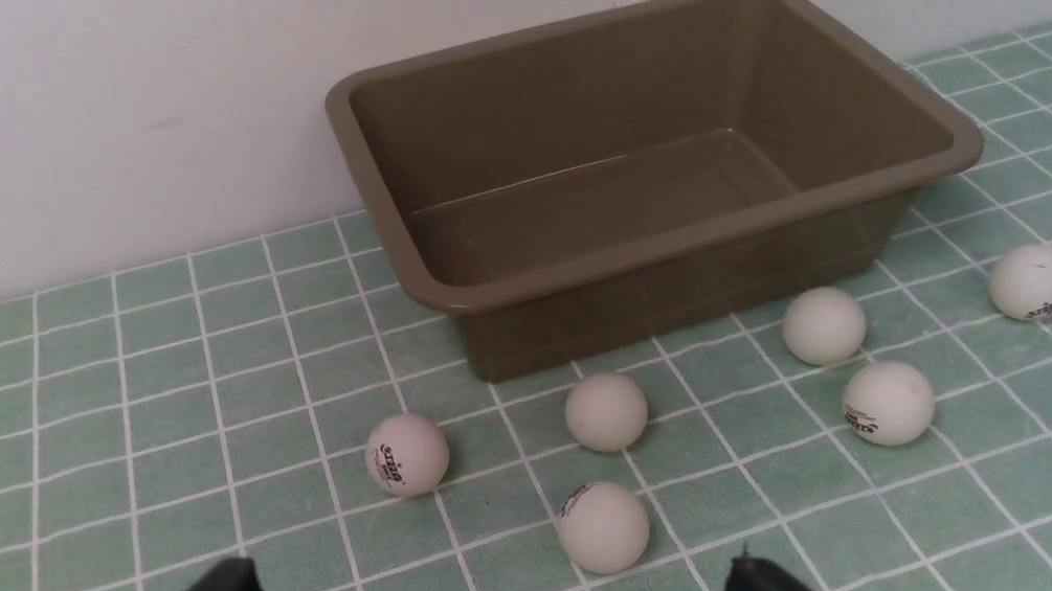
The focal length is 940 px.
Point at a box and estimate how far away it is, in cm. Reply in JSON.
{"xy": [642, 165], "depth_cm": 63.5}
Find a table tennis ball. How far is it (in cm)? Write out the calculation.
Position in the image: (1033, 278)
Opposite edges: (1032, 245), (1032, 319)
Size in pixels = 319 - 245 = 74 px
True size ≈ 3.9 cm
Distance = focal length · true size / size in pixels = 940 · 3.9 / 74 = 49.5 cm
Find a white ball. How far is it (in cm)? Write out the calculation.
Position in the image: (889, 390)
Opposite edges: (889, 361), (889, 445)
Size in pixels = 445 - 361 = 84 px
True size ≈ 3.9 cm
Distance = focal length · true size / size in pixels = 940 · 3.9 / 84 = 43.6 cm
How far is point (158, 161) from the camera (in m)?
0.569
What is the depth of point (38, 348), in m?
0.559
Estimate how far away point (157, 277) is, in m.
0.597
